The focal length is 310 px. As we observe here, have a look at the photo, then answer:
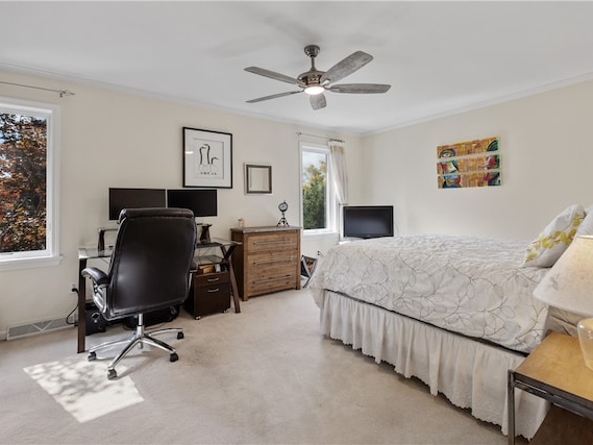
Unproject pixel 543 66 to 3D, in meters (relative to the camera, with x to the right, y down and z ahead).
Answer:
(2.37, -1.50, 2.90)

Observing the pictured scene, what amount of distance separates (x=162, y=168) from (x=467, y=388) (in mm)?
3592

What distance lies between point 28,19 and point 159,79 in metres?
1.12

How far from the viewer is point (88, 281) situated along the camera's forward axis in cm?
322

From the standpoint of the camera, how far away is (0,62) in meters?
2.76

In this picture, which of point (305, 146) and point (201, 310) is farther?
point (305, 146)

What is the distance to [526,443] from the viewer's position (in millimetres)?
1518

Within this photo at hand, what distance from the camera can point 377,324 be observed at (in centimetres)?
230

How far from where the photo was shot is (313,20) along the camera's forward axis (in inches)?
85.7

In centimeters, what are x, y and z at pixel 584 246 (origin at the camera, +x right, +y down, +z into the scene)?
(101, 8, 106)

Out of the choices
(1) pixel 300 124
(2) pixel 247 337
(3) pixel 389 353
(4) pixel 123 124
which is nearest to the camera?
(3) pixel 389 353

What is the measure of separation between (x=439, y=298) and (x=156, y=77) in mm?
3265

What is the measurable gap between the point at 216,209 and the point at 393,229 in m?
2.78

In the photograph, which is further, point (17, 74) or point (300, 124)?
point (300, 124)

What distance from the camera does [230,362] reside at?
237 cm

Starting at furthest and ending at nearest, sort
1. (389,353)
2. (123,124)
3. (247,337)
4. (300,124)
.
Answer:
(300,124) → (123,124) → (247,337) → (389,353)

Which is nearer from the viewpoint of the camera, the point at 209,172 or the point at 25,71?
the point at 25,71

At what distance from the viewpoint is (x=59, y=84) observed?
10.2 feet

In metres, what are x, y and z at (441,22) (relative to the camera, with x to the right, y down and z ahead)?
(1.05, -1.45, 2.21)

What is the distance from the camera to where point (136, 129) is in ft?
11.5

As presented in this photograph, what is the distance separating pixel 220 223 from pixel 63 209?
167cm

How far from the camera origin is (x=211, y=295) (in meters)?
3.37

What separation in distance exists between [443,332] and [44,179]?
12.5 feet
